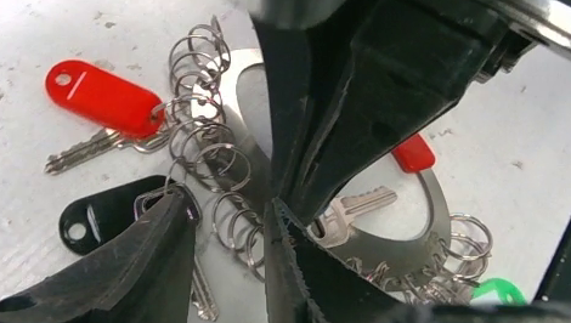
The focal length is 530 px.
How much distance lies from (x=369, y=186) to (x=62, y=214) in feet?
0.431

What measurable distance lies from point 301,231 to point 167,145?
0.366 feet

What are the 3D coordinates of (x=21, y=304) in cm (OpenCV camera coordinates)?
(-3.7, 2.0, 7.1)

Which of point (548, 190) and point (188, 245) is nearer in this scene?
point (188, 245)

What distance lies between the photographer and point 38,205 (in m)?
0.183

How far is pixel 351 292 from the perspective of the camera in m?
0.081

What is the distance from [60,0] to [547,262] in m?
0.256

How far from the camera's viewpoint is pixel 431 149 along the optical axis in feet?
0.859

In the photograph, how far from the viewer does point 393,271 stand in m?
0.229

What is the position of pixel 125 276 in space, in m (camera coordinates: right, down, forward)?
(-0.027, 0.019, 0.086)

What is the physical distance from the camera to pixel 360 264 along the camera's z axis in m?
0.224

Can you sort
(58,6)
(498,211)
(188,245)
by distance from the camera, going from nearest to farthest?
(188,245)
(58,6)
(498,211)

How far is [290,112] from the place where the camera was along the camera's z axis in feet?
0.511

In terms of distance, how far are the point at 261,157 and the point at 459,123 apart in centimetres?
11.3

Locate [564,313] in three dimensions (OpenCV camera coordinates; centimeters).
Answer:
(1.7, 1.0, 3.4)

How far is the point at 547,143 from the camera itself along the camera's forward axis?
0.968 ft

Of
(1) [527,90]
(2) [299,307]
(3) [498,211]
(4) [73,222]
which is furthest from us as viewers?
(1) [527,90]

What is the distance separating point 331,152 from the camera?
0.513ft

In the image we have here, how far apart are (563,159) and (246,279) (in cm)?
19.4

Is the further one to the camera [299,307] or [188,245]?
[188,245]

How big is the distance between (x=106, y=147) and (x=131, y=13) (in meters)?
0.065

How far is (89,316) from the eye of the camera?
2.51 inches

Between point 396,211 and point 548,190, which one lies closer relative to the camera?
point 396,211
